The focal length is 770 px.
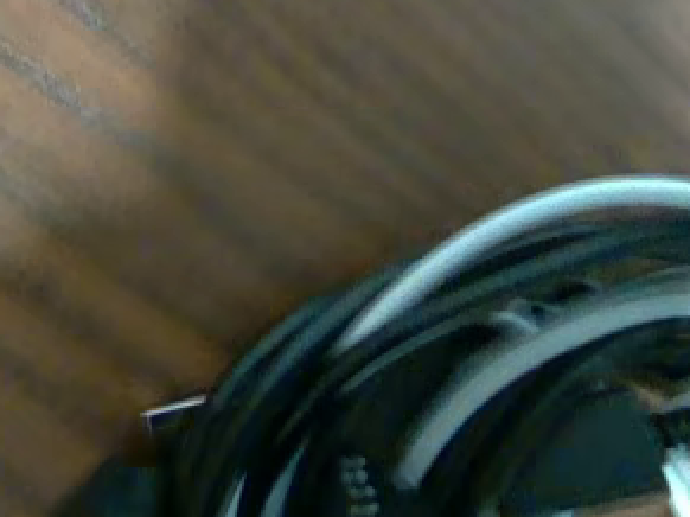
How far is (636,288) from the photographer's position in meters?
0.110

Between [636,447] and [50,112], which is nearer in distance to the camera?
[50,112]

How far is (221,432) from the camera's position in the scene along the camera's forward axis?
0.095 meters

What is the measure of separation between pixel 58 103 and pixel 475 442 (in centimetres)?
6.8

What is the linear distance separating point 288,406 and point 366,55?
1.82 inches

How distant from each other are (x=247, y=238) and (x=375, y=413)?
0.028m

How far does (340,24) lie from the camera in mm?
100

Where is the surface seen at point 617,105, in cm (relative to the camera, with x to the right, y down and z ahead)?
(3.9, -2.3, 11.8)

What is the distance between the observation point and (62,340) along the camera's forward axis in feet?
0.294

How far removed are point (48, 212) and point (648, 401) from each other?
85 mm

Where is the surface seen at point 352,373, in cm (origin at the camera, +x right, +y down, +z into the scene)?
(0.0, 1.4, 9.6)

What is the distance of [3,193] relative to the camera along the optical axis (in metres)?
0.086

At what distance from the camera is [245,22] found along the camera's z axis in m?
0.095

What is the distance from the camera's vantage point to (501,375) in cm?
10.2

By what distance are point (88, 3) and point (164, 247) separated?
0.101 ft

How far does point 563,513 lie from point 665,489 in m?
0.015

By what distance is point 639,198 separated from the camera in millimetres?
114

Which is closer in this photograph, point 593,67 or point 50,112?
point 50,112

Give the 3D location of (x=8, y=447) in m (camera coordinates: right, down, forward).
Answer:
(-0.041, 0.023, 0.089)

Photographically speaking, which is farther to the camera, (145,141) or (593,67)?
(593,67)

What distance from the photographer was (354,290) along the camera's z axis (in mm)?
100
